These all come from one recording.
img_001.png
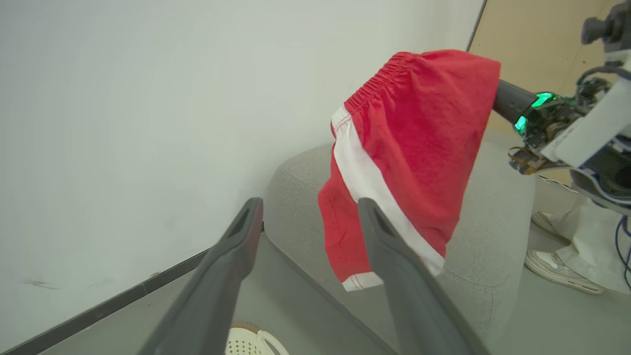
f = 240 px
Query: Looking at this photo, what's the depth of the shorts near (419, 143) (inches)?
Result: 7.8
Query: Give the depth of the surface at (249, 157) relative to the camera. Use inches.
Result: 25.7
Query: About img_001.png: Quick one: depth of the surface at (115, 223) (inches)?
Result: 18.5
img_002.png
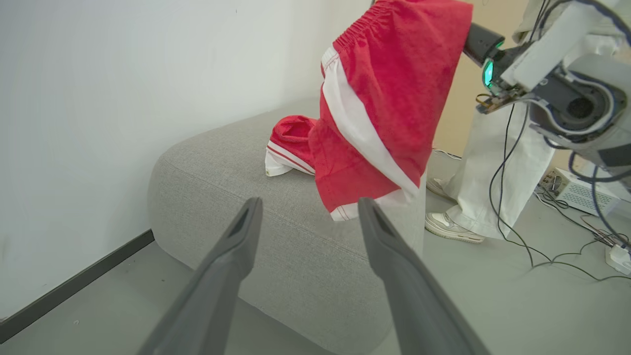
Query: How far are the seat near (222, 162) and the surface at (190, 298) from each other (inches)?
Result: 16.2
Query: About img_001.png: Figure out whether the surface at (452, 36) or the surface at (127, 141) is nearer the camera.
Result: surface at (127, 141)
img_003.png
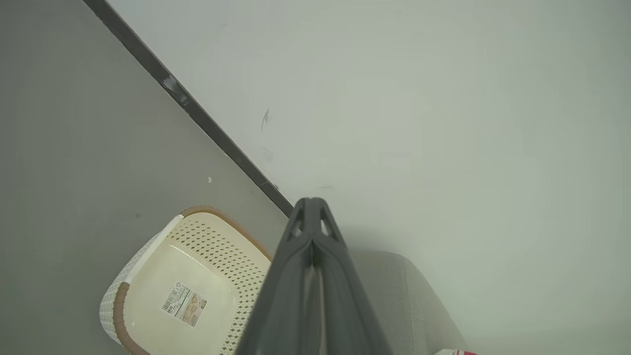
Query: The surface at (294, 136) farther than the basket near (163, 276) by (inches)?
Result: 6.9
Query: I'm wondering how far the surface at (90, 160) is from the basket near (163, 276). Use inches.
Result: 9.7
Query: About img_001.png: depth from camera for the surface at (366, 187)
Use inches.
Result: 7.9
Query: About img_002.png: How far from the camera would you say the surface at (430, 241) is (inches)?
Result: 35.6
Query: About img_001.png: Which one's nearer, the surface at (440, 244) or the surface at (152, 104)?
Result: surface at (440, 244)
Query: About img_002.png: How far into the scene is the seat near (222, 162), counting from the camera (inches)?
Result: 17.6
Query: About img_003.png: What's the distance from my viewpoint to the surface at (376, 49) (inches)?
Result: 18.0
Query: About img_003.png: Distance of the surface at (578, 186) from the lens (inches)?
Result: 21.3
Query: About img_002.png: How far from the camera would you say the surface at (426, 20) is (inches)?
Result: 7.9
